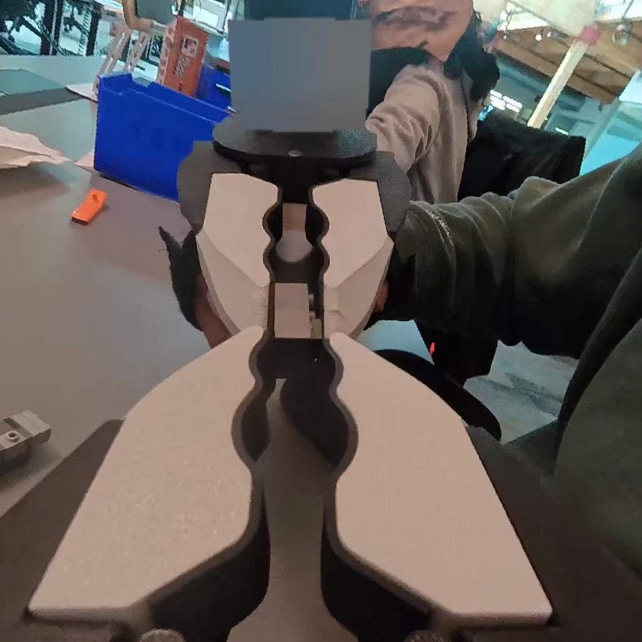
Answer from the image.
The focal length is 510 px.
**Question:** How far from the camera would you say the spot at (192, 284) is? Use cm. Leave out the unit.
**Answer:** 21.2

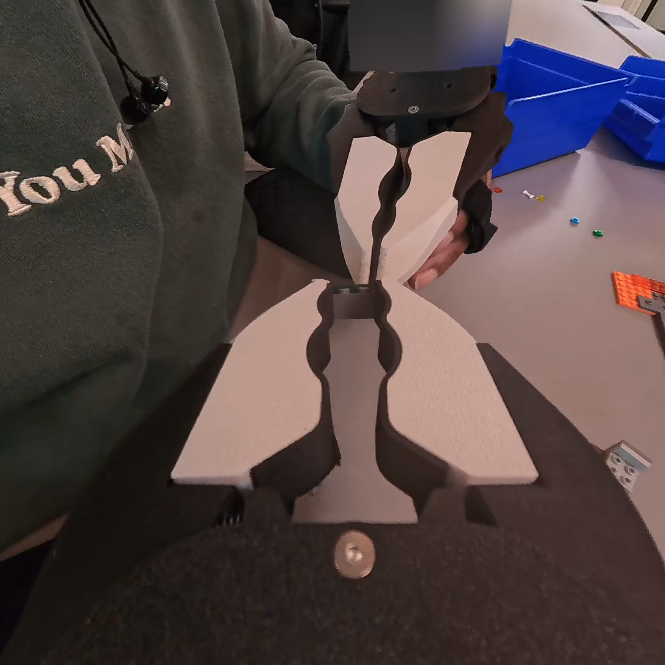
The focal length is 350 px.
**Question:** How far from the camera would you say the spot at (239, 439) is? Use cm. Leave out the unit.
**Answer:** 7.3

